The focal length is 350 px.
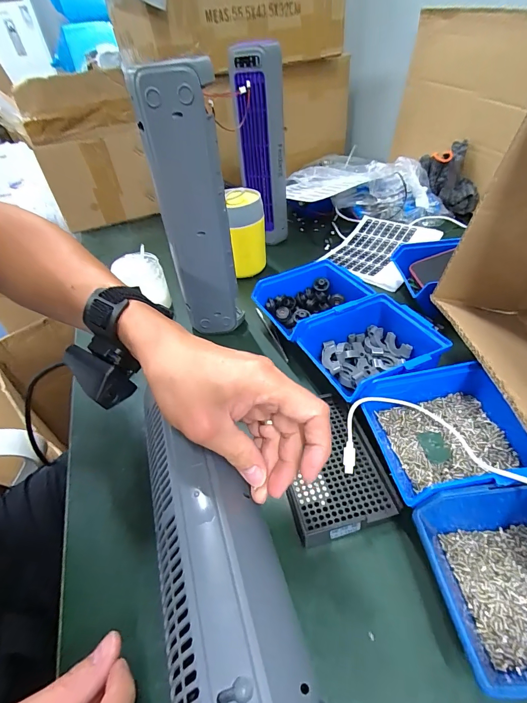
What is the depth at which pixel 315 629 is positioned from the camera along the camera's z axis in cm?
26.1

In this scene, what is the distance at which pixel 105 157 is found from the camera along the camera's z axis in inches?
32.04

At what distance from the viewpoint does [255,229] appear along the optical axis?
57.9cm

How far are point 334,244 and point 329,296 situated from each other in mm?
241

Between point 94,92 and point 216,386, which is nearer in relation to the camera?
point 216,386

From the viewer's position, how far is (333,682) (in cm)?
23.8

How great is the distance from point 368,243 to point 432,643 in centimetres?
61.2

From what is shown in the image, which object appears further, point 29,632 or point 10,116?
point 10,116

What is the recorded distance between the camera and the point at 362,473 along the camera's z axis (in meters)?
0.330

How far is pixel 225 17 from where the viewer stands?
0.740 meters

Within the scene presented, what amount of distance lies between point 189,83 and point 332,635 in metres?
0.480

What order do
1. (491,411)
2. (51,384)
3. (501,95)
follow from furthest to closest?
1. (51,384)
2. (501,95)
3. (491,411)

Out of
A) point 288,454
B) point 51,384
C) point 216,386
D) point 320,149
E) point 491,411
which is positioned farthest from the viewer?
point 320,149

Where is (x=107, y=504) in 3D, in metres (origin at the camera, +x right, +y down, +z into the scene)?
(-0.158, 0.154, 0.355)

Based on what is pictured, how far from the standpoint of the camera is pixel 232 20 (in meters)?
0.746

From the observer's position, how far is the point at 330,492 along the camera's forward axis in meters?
0.320

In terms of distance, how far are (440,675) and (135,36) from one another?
3.749ft

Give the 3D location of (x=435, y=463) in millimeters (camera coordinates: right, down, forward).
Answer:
(161, 105, 328)

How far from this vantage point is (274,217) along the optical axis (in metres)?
0.703

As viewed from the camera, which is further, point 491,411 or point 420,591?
point 491,411

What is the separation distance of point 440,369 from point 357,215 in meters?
0.509

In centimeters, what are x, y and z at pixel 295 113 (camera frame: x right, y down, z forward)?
(8.6, -64.1, 94.6)

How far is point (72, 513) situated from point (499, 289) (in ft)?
1.730
